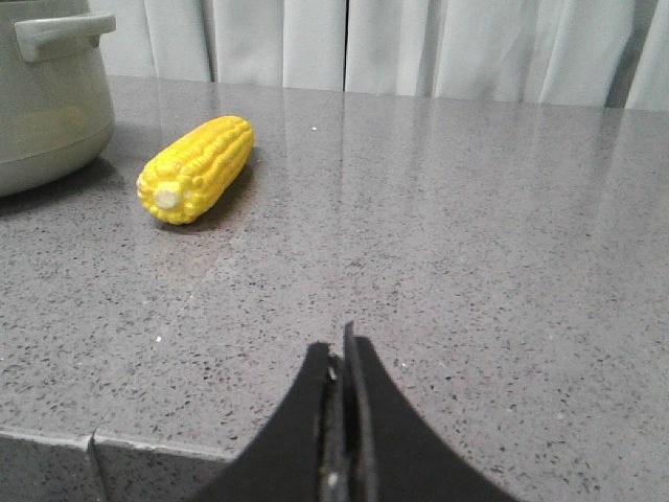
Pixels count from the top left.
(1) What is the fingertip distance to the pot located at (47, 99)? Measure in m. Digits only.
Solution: 0.330
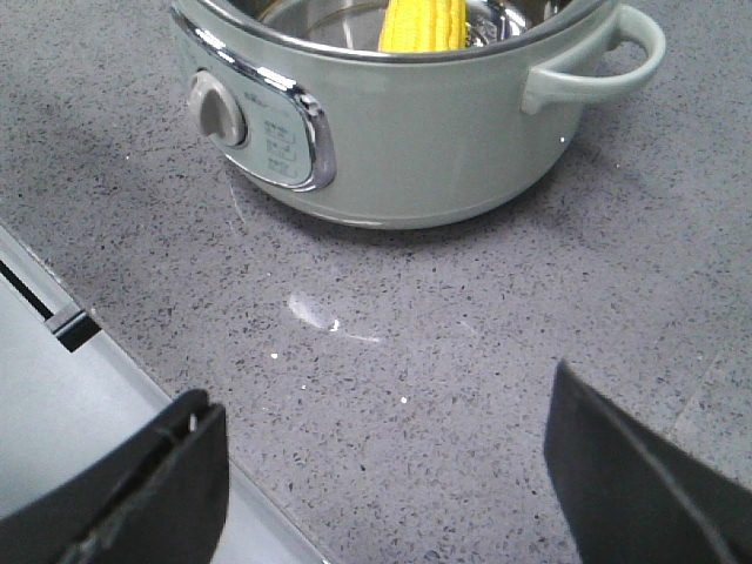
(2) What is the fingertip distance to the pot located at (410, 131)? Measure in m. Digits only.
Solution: 0.179
